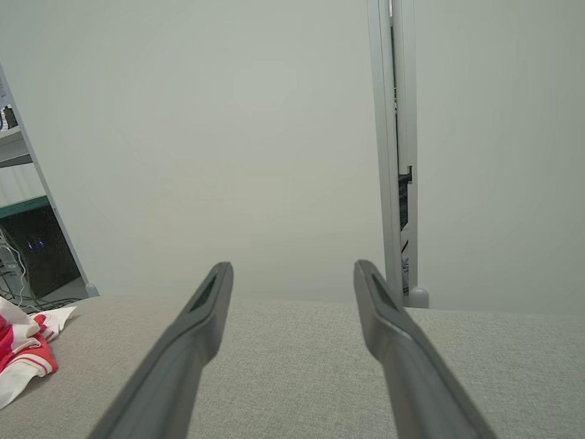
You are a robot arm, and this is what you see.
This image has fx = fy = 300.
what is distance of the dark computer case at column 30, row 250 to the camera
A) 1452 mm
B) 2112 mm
A
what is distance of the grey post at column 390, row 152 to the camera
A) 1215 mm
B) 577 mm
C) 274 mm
B
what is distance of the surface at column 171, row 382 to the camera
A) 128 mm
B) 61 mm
B
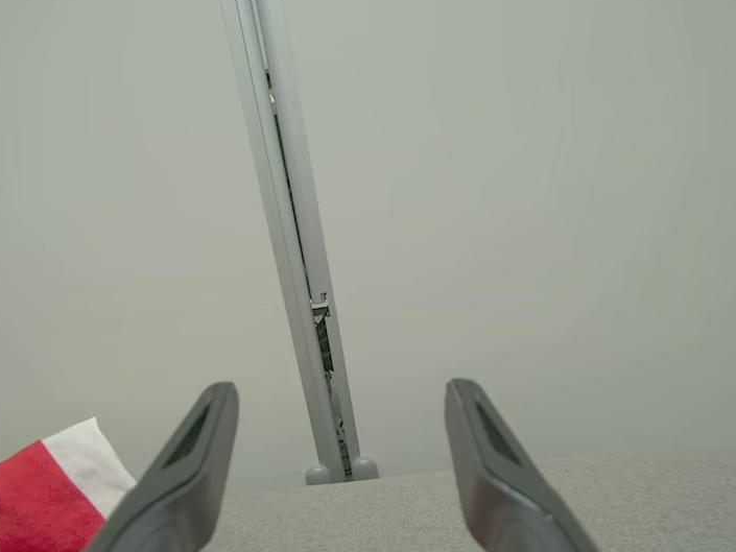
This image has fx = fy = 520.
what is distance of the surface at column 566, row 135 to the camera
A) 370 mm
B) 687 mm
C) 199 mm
B
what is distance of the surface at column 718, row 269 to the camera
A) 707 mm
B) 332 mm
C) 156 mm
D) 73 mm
A
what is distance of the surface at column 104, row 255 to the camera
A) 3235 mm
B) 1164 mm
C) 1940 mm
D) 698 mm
D
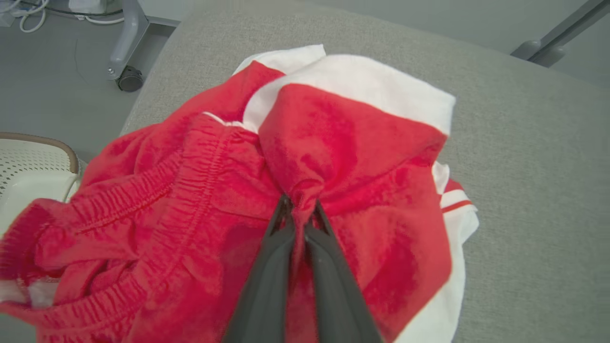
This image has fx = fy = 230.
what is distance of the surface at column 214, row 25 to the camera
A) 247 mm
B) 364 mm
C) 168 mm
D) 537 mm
A
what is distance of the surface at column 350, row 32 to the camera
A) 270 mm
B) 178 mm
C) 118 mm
A
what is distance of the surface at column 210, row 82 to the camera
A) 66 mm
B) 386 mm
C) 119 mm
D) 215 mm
D
